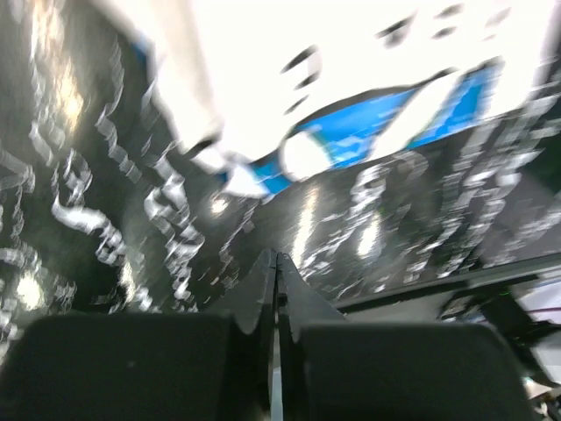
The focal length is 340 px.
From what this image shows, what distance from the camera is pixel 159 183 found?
0.753 ft

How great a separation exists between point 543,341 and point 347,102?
1.494 ft

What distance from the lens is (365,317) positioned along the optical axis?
484 mm

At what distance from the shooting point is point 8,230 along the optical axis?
216mm

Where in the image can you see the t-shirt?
(351, 61)

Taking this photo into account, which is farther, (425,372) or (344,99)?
(344,99)

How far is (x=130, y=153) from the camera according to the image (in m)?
0.208

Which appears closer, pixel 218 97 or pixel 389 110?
pixel 218 97

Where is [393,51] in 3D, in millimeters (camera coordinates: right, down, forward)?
(72, -105, 220)

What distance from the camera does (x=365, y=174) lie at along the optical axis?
290mm

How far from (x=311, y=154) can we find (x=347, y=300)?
9.60 inches

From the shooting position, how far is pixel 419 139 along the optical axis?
0.926 ft

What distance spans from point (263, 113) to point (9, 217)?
0.564ft

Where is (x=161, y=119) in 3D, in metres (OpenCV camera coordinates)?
(-0.071, -0.056, 0.201)

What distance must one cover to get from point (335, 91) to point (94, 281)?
0.233m

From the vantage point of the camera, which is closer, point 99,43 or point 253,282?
point 253,282

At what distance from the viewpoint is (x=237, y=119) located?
217 mm

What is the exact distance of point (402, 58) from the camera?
0.741 feet
